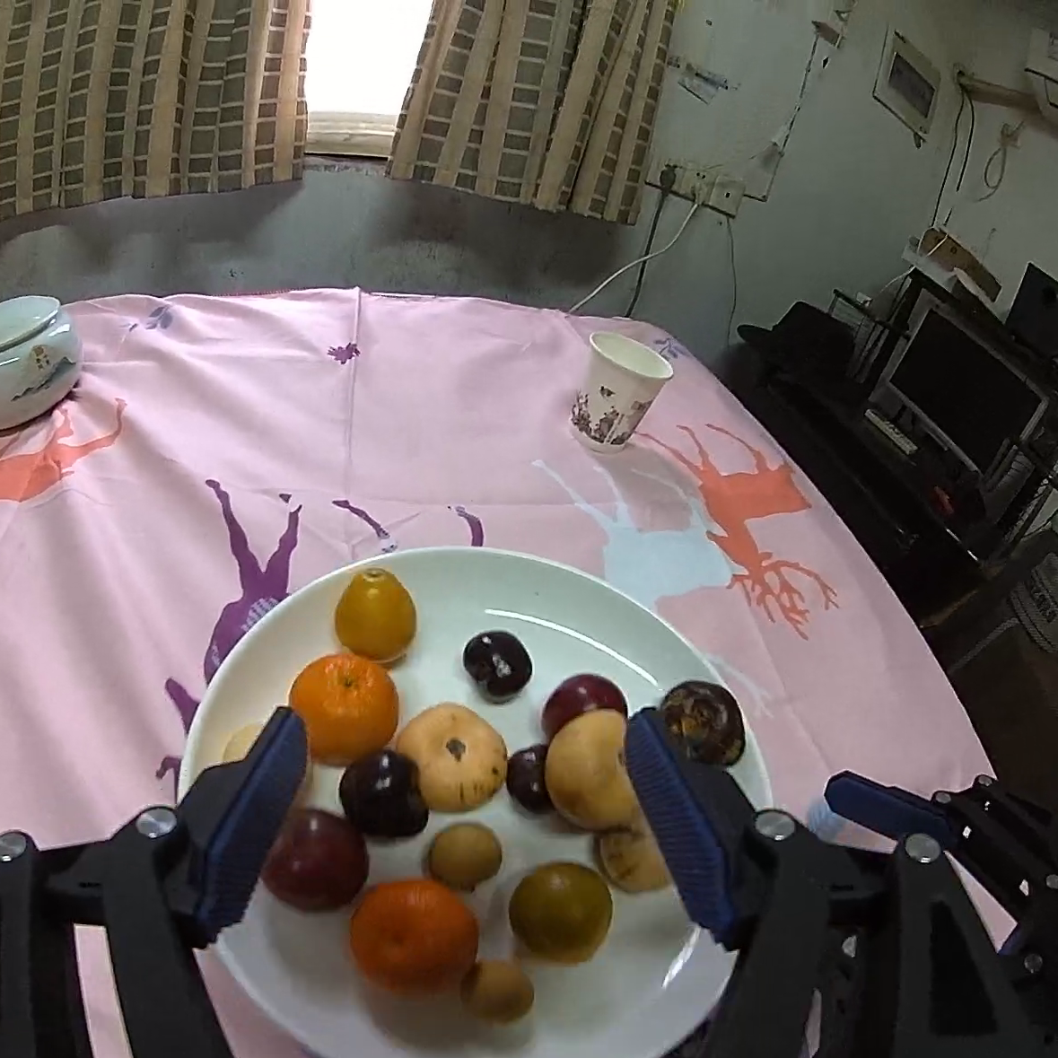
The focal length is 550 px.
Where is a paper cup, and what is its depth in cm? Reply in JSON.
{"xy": [619, 393], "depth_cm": 39.6}
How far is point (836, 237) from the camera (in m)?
0.970
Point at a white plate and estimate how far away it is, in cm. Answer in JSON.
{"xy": [590, 593], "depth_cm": 28.9}
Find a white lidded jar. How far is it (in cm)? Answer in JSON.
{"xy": [13, 362], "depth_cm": 30.6}
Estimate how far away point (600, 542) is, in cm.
35.9
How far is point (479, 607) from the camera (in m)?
0.284
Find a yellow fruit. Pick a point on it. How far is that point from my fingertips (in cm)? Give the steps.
Where the fingertips would meet: pixel (462, 714), depth: about 13.1 cm
Yellow fruit: pixel (375, 616), depth: about 24.0 cm
Ahead = object depth - fingertip depth = 24.0 - 13.1 = 10.9 cm
Right of the fingertips: about -3.8 cm
Down from the fingertips: about -1.5 cm
Distance = sqrt(ahead^2 + right^2 + down^2) = sqrt(10.9^2 + (-3.8)^2 + (-1.5)^2) = 11.6 cm
